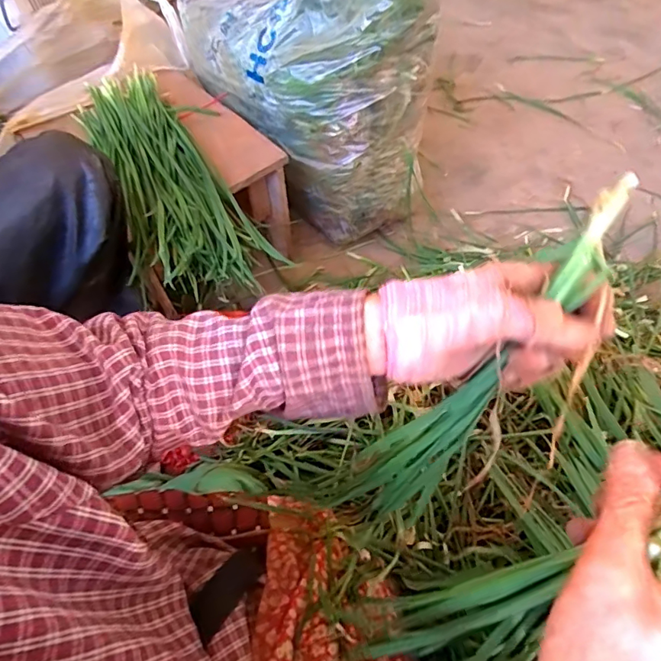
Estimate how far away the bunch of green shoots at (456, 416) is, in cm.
32.6
